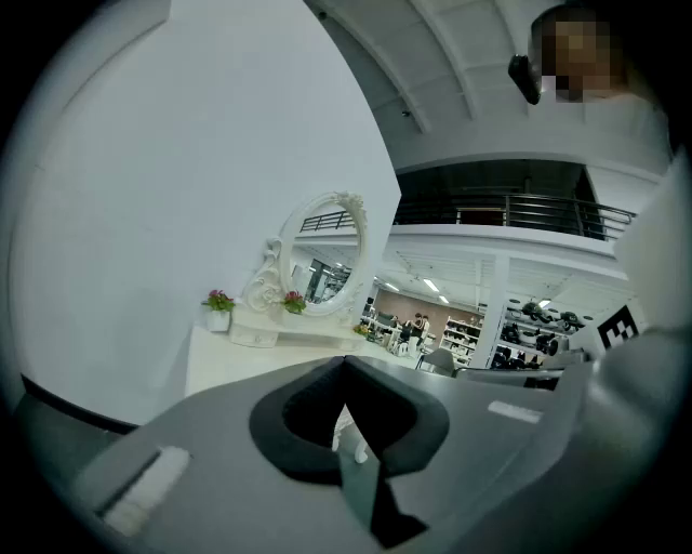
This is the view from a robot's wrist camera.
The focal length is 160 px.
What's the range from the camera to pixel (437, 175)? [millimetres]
About 3655 mm.
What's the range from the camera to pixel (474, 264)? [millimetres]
About 2833 mm.
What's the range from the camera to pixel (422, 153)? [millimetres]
About 3518 mm.
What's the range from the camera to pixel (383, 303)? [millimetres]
About 5810 mm.
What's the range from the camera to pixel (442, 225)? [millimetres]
About 2782 mm.
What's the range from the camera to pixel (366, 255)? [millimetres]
About 1016 mm.
